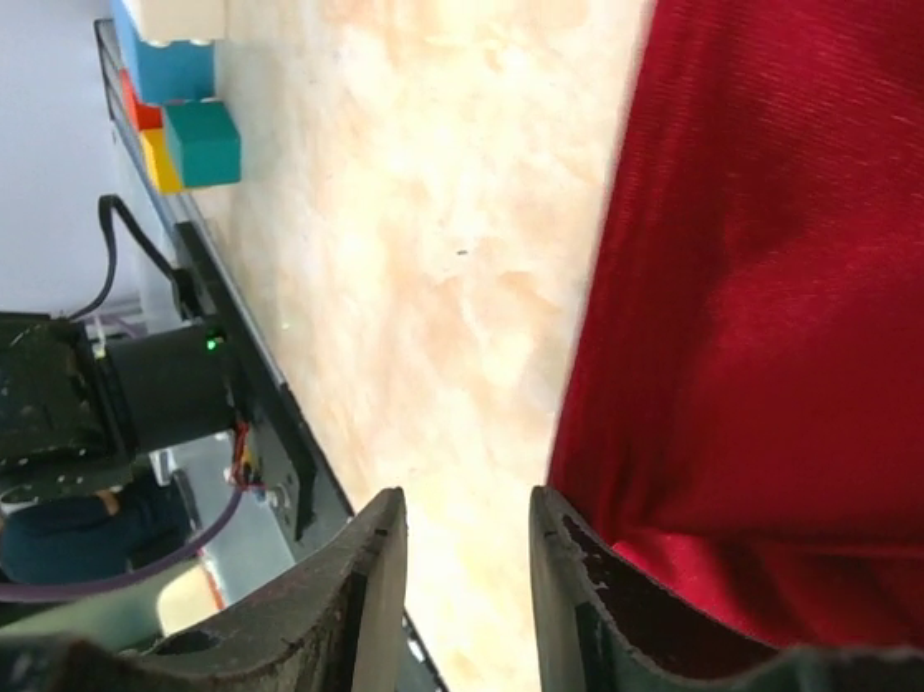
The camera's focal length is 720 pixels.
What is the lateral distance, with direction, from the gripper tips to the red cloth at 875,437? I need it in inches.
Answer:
2.2 inches to the right.
